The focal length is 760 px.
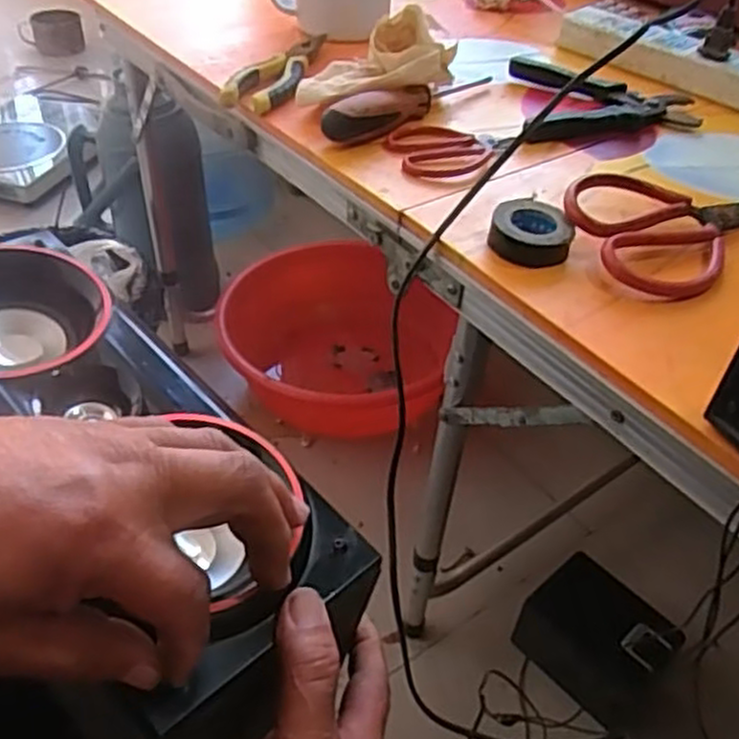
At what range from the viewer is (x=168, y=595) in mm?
243

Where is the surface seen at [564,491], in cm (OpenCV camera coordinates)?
(25.1, 15.7, 98.0)

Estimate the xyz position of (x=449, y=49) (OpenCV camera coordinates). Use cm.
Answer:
(6.5, -25.9, 61.4)

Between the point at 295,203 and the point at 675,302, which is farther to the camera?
the point at 295,203

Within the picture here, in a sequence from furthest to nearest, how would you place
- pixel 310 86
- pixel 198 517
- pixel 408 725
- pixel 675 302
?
pixel 408 725
pixel 310 86
pixel 675 302
pixel 198 517

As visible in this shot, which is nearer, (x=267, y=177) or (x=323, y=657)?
(x=323, y=657)

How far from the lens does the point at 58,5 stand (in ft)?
6.89

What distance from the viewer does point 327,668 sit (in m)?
0.29

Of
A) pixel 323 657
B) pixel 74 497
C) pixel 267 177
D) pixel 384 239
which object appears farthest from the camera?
pixel 267 177

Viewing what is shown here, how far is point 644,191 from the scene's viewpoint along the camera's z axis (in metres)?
0.52

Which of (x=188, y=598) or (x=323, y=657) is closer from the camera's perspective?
(x=188, y=598)

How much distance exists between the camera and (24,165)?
1554 mm

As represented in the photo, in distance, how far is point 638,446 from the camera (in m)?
0.43

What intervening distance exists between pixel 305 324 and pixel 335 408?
0.882 feet

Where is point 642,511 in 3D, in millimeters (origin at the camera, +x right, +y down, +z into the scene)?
(361, 188, 1005)

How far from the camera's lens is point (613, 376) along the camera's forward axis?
16.59 inches

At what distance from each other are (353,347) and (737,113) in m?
0.68

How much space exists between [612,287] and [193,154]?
2.818 ft

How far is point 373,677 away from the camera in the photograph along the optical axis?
35.8 centimetres

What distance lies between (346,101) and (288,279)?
641 millimetres

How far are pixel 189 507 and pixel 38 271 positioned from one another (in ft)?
0.71

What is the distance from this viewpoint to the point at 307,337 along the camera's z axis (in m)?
1.23

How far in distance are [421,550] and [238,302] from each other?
586 mm
